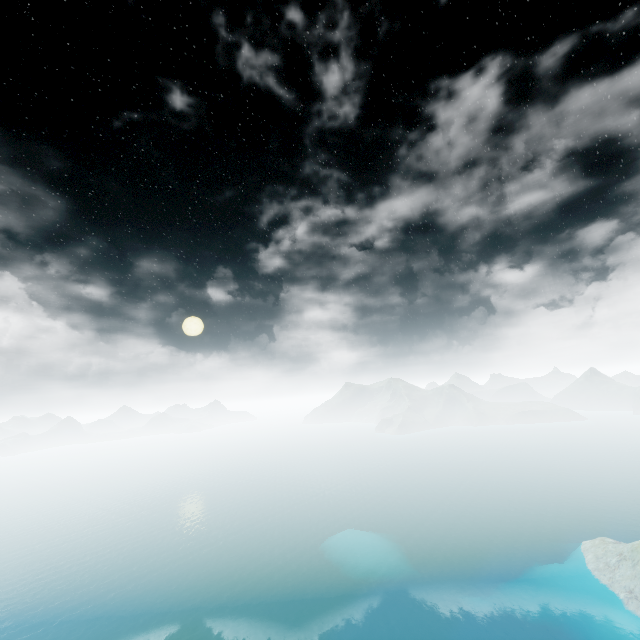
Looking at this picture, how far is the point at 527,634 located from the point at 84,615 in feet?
297

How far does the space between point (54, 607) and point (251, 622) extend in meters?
51.7

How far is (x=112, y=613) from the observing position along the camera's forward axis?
7150 cm

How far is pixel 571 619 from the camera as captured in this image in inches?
2125

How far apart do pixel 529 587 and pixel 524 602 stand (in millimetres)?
4493

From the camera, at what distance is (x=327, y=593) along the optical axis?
242 feet

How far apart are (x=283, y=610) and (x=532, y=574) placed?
53.5 m

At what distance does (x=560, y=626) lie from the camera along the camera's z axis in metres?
53.7

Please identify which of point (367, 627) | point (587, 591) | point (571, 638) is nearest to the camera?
point (571, 638)

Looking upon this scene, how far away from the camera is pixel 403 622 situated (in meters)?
63.3

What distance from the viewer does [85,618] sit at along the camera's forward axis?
71.0m

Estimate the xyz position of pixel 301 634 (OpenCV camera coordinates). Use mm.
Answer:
(-3646, 61979, 63062)

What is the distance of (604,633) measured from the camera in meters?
49.2

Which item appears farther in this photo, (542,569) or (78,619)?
(78,619)

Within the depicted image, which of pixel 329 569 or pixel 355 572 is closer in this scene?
pixel 355 572

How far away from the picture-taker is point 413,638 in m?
59.9

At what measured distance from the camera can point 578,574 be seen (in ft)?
201

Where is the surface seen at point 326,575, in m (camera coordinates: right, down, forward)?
(1.61, 63.23, 79.19)

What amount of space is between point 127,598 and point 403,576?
6657 cm

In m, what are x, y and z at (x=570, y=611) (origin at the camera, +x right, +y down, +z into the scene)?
(43.18, 50.24, 55.16)

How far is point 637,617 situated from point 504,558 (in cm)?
3353

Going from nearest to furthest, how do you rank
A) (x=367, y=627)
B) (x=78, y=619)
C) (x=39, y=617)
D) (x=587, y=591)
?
1. (x=587, y=591)
2. (x=367, y=627)
3. (x=78, y=619)
4. (x=39, y=617)

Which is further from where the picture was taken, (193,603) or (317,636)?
(193,603)
